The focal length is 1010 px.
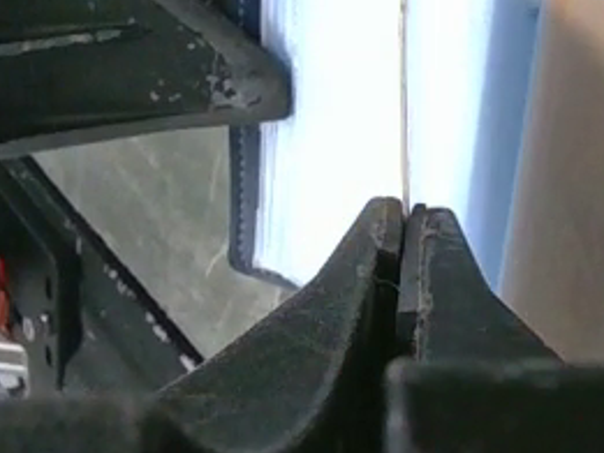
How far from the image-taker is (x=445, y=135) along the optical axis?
0.19 metres

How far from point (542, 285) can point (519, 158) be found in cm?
2.4

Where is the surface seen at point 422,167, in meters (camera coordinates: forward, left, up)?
(0.204, -0.025, 0.012)

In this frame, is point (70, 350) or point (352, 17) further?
point (70, 350)

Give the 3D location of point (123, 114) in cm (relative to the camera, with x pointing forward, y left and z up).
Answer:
(24.0, 4.0, 2.7)

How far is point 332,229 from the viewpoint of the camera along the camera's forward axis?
0.24 meters

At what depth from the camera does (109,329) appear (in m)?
0.42

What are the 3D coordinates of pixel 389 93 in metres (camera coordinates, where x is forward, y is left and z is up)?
(0.206, -0.018, 0.028)

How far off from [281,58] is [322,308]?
13.7 centimetres

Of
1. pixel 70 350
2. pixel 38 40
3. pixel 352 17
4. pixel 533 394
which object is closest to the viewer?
pixel 533 394

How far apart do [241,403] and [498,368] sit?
46mm

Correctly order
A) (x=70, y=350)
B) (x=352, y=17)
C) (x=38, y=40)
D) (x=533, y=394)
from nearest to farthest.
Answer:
(x=533, y=394) < (x=352, y=17) < (x=38, y=40) < (x=70, y=350)

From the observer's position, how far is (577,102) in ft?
0.54

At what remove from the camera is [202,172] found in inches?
12.92

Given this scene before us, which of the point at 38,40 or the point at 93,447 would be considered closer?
the point at 93,447

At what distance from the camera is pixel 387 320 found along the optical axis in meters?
0.10

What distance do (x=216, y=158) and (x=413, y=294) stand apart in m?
0.22

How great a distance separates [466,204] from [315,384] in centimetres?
11.5

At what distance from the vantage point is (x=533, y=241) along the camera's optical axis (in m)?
0.18

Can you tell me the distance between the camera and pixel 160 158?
353 mm

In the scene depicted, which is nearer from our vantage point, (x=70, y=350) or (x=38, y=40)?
(x=38, y=40)

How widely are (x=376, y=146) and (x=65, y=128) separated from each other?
74 millimetres

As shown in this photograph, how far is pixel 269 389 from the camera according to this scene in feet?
0.27
